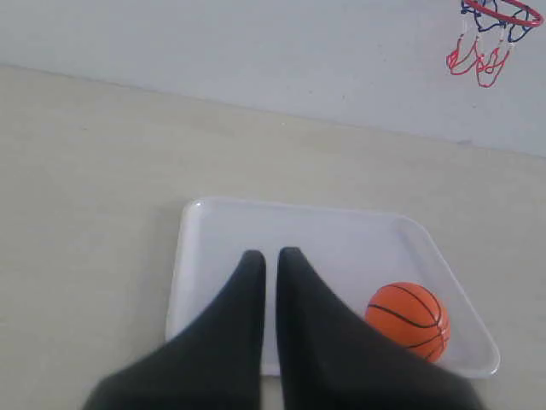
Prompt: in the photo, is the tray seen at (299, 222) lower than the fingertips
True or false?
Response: False.

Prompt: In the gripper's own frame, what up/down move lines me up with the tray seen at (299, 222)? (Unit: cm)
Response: Down 11.9 centimeters.

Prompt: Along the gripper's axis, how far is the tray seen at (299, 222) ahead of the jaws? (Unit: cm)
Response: Approx. 29.9 centimeters.

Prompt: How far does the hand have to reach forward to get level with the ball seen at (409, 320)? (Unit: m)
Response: Approx. 0.137 meters.

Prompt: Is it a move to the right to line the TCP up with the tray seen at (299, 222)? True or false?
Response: True.

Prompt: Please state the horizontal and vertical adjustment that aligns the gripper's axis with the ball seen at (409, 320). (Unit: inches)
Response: Right 3.6 inches, down 4.5 inches.

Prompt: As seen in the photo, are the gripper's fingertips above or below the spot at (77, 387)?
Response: Above.

